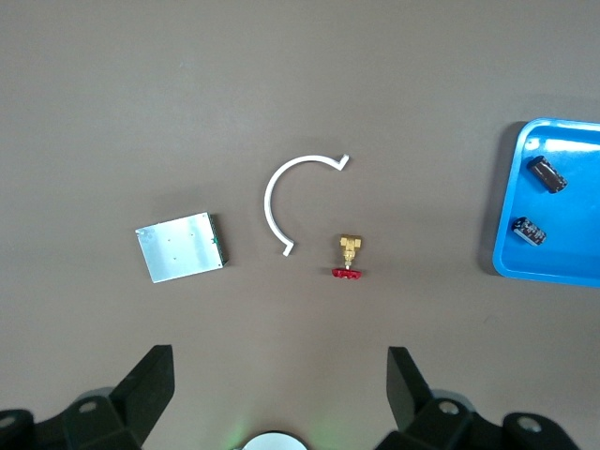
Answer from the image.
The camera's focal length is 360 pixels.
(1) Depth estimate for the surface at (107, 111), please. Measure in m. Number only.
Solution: 0.614
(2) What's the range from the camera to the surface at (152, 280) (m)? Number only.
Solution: 0.634
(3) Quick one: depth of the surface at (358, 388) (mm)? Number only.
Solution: 694
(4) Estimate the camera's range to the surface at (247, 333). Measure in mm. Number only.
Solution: 681
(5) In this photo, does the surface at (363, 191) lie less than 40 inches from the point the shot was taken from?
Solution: yes
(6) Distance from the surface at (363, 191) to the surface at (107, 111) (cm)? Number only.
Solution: 45.8
